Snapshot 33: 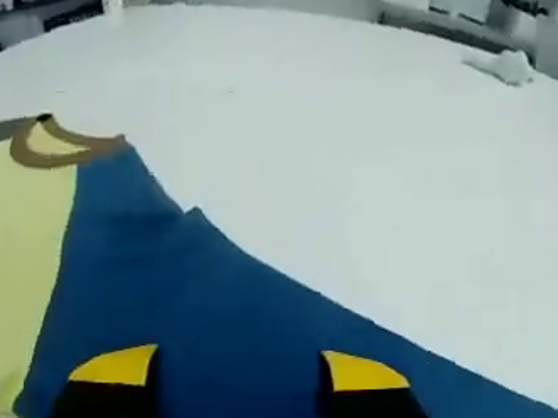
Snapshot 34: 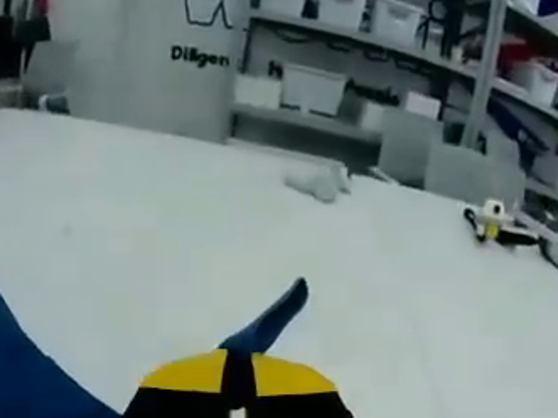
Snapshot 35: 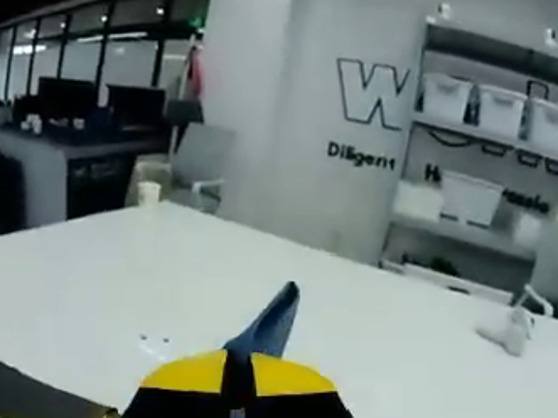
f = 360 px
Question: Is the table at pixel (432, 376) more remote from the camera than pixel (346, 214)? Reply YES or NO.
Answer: NO

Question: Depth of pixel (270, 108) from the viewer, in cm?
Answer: Approximately 250.2 cm

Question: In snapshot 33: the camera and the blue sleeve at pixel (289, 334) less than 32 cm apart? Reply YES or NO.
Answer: YES

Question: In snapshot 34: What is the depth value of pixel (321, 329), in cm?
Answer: Approximately 40.8 cm

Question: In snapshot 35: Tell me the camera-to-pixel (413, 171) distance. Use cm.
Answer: Approximately 243.8 cm

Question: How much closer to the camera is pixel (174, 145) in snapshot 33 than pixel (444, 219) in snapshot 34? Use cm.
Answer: 56.3 cm

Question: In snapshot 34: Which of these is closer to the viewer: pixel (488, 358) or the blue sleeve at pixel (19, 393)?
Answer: The blue sleeve at pixel (19, 393)

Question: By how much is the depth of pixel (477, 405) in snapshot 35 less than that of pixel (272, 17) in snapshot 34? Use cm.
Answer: 132.0 cm

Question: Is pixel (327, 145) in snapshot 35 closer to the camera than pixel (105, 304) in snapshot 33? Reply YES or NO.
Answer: NO

